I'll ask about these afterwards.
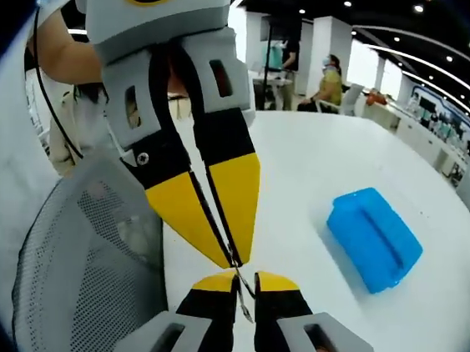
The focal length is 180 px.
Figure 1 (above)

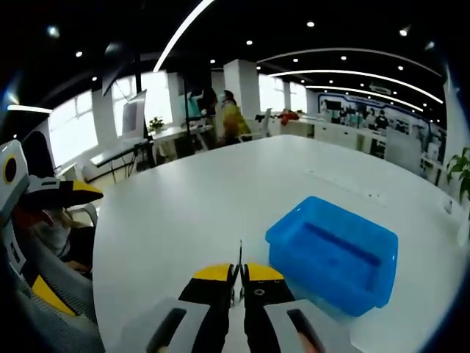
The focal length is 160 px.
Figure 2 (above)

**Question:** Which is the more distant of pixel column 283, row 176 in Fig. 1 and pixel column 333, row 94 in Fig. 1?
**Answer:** pixel column 333, row 94 in Fig. 1

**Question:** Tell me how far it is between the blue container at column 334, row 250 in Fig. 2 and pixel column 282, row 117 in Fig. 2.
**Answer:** 121.7 in

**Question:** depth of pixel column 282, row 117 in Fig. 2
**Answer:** 109.3 in

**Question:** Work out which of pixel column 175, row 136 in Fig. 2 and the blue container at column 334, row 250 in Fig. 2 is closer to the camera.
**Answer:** the blue container at column 334, row 250 in Fig. 2

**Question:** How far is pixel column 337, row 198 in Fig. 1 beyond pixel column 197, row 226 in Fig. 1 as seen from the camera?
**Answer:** 6.6 in

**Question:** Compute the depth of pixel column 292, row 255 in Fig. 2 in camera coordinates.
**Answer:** 5.7 in

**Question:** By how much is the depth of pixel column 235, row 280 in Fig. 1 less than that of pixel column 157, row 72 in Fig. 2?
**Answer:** 116.2 in

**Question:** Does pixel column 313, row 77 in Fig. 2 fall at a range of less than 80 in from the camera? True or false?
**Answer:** false

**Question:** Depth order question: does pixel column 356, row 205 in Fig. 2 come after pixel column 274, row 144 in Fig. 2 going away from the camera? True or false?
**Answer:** false

